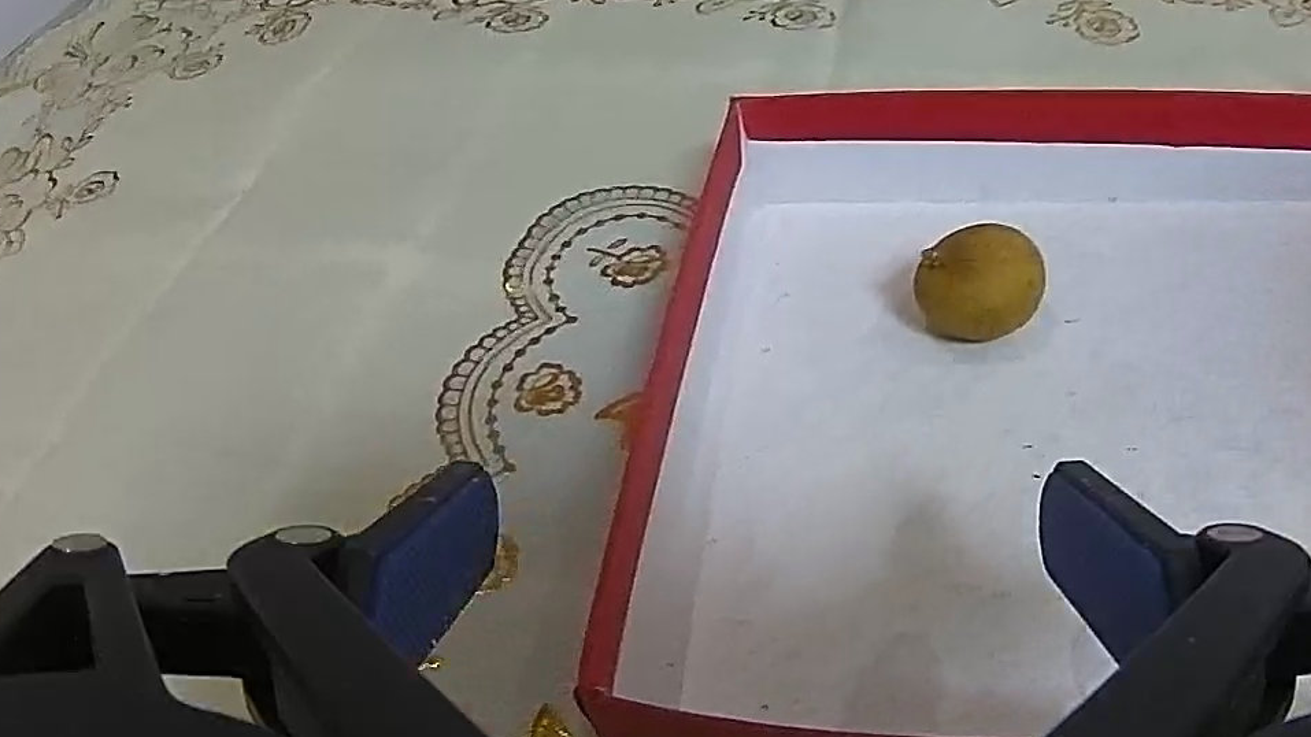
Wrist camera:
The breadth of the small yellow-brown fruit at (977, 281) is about 0.03 metres.
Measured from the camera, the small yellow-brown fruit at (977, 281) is 0.24 metres away.
